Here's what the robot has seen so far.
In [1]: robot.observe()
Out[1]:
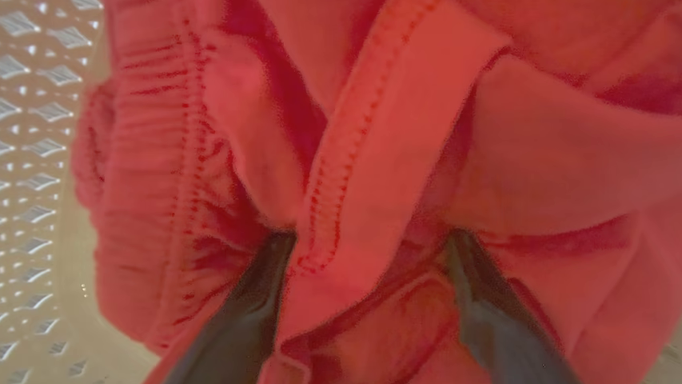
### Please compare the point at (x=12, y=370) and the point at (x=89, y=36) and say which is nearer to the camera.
The point at (x=89, y=36) sits closer.

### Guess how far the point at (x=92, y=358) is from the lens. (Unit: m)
Roughly 0.164 m.

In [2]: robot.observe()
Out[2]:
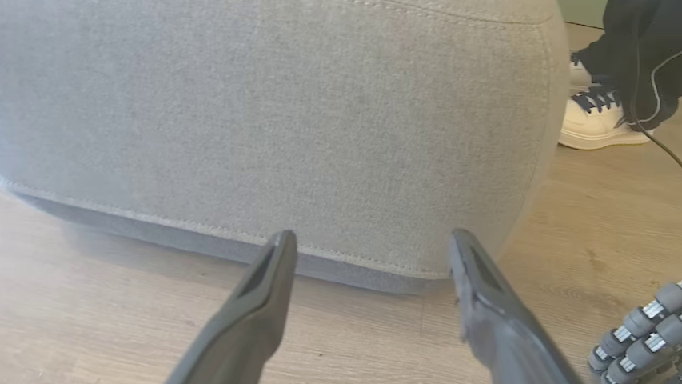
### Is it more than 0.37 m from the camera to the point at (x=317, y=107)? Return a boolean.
false

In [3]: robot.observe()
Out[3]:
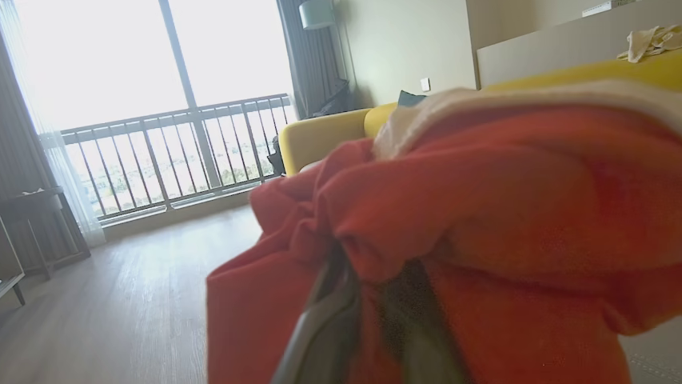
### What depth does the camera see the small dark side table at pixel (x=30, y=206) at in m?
It's about 2.447 m away.

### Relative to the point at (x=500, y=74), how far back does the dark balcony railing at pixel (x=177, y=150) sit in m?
Just about 1.398 m.

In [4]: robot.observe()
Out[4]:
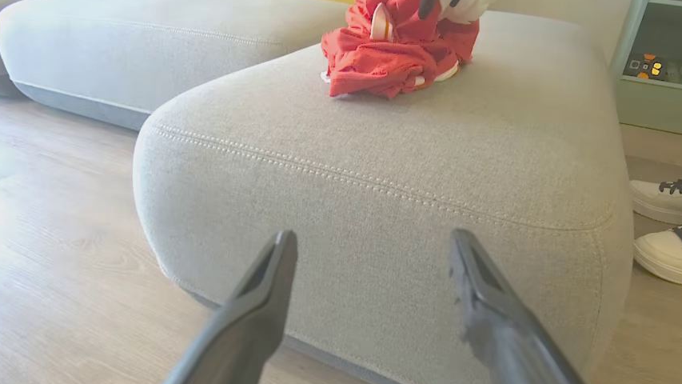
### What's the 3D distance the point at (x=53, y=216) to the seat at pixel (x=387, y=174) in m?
Estimated: 0.832 m.

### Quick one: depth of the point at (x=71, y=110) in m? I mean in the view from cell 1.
Looks like 0.127 m.

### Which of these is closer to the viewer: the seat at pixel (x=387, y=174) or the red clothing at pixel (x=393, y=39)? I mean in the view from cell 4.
The seat is closest.

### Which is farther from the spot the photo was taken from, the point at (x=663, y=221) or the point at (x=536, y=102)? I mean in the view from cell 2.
The point at (x=663, y=221) is the farther one.

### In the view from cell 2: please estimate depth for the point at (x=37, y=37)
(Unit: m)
0.295 m, roughly.

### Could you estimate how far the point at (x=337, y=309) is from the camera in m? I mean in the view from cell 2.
0.454 m.

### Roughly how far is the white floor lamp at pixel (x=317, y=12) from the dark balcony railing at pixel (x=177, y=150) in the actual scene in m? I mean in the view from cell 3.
1.599 m

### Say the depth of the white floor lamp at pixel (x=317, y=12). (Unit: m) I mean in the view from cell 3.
About 3.277 m from the camera.

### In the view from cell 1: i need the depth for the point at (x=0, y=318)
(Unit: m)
Close to 0.140 m.

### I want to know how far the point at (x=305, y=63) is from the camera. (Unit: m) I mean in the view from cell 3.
Depth: 3.519 m.

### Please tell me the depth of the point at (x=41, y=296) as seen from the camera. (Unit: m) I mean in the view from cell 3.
The point at (x=41, y=296) sits about 2.162 m away.

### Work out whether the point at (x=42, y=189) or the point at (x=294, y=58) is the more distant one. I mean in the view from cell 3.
The point at (x=294, y=58) is the farther one.

